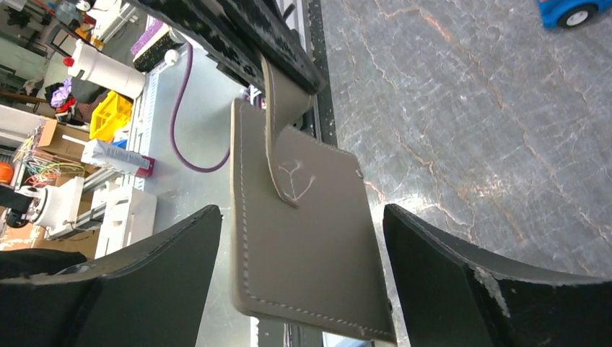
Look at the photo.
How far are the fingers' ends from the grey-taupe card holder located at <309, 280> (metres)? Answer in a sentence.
Measured at the fingertips, my distance to the grey-taupe card holder located at <309, 280> is 0.052 metres.
